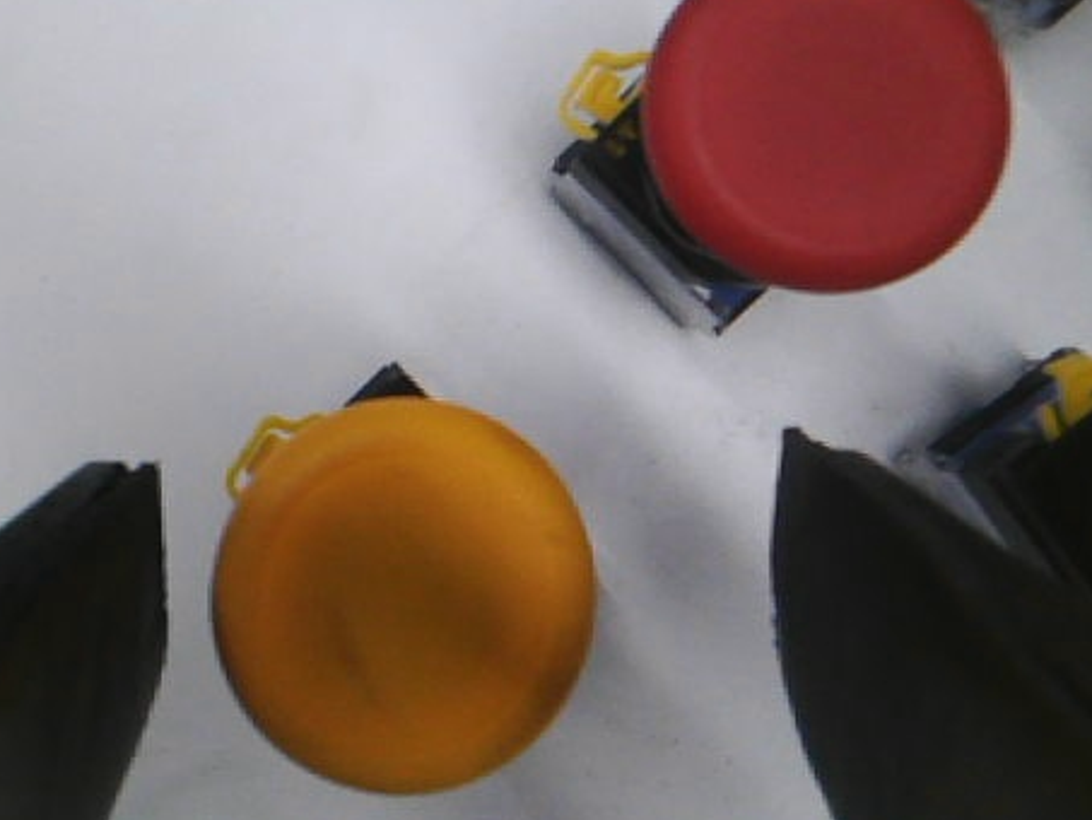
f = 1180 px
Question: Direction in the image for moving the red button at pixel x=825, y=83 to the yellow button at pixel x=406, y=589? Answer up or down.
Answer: Down.

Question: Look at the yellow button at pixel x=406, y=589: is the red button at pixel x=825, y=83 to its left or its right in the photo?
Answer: Right.

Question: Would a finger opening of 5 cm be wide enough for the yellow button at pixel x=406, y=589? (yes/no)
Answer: Yes.

